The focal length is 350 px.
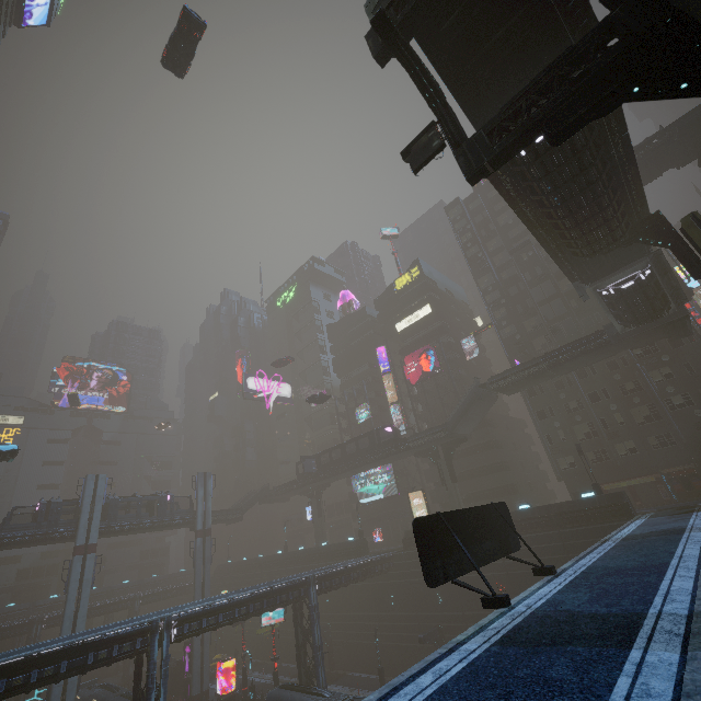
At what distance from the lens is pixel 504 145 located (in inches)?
444

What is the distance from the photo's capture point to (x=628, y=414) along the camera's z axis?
38.7 meters

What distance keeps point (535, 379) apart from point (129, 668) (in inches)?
3078

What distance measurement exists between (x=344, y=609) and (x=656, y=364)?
4743cm

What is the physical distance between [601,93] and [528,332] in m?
42.7

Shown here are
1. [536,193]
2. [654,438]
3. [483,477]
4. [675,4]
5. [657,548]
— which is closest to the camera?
[675,4]

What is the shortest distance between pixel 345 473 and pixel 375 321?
31715 mm

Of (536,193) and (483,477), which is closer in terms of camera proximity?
(536,193)

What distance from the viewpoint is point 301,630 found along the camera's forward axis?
109 ft

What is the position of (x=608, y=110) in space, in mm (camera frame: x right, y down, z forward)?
(7106, -6624, 9656)

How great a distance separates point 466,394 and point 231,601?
30867mm

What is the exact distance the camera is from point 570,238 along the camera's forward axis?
21.1 m

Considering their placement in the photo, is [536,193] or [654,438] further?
[654,438]

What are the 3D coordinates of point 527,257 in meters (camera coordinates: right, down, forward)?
(24.79, -12.97, 49.12)

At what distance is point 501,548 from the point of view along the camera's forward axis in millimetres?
14812

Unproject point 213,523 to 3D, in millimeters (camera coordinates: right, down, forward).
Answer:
(-21766, 27316, 55500)

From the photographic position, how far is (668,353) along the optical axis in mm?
36312

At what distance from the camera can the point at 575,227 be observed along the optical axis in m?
19.9

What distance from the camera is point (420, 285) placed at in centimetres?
6272

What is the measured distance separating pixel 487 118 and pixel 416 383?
4408 cm

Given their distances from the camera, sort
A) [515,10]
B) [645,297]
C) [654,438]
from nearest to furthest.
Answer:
[515,10] < [645,297] < [654,438]

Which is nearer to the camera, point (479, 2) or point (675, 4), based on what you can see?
point (675, 4)

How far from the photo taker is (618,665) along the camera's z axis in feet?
19.7
